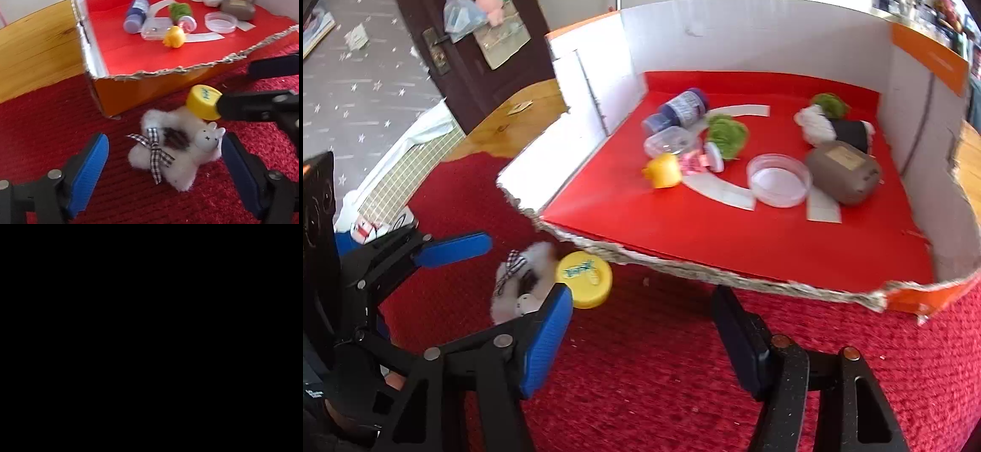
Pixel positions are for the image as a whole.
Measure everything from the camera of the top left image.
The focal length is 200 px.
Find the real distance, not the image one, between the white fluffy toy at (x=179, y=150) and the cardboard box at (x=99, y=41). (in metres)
0.166 metres
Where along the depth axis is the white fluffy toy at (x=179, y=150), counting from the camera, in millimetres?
126 millimetres
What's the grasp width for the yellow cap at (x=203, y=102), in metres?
0.023 metres
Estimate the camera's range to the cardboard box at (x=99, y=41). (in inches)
9.0 inches
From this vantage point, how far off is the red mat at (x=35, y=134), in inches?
5.7 inches
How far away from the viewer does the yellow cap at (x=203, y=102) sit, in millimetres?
135 millimetres
